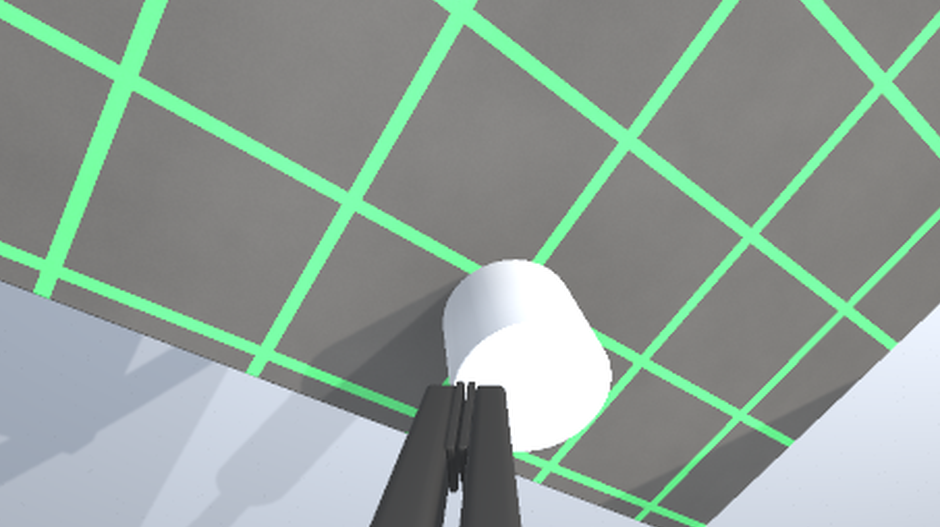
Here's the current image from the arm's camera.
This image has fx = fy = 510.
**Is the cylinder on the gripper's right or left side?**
right

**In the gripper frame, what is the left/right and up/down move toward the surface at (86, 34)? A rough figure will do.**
left by 0.09 m / up by 0.07 m

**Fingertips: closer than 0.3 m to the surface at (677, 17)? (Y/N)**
Y

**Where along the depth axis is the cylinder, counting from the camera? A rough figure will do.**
roughly 0.13 m

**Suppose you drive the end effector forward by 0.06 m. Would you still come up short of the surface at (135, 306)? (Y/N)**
N

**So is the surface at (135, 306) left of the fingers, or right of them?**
left

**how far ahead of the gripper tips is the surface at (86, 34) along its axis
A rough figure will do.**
roughly 0.05 m

